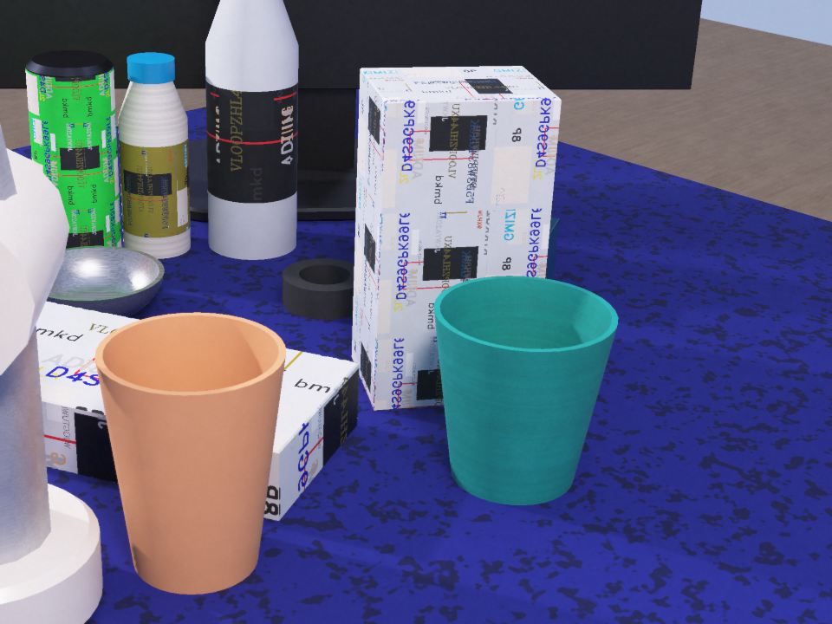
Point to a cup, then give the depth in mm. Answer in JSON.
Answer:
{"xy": [517, 391], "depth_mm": 626}

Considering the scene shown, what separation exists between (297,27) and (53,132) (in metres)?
0.236

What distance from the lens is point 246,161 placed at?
899mm

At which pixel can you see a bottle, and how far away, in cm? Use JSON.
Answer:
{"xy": [154, 159], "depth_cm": 89.3}

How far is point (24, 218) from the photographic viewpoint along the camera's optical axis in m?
0.498

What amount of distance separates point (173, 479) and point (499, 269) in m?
0.236

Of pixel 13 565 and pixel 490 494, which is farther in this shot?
pixel 490 494

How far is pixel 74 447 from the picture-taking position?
2.176ft

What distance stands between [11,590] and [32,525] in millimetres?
28

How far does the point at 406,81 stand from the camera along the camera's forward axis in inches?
27.84

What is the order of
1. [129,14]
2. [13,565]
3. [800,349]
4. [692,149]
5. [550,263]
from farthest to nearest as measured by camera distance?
[692,149] → [129,14] → [550,263] → [800,349] → [13,565]

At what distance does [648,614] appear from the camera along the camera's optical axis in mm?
588

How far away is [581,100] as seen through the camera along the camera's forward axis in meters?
4.383

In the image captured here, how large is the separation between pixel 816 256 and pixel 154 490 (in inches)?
22.91

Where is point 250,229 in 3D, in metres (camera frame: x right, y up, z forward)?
(-0.109, 0.055, 0.918)

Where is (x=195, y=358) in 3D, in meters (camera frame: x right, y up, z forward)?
(-0.097, -0.020, 0.608)

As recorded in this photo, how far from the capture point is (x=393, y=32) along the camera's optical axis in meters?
1.031

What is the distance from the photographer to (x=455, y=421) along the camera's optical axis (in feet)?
2.156

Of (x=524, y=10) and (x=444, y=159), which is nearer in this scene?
(x=444, y=159)
